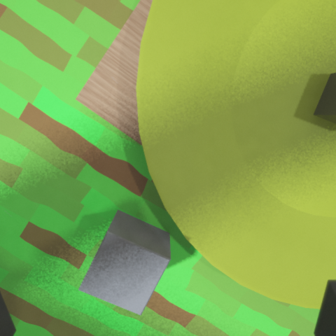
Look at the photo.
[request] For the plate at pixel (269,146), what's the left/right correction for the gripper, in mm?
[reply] Right 58 millimeters.
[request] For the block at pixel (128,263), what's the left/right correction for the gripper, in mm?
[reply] Left 25 millimeters.
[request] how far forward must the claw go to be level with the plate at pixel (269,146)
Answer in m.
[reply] 0.119 meters.
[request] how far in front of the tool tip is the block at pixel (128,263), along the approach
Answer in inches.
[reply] 2.4 inches.
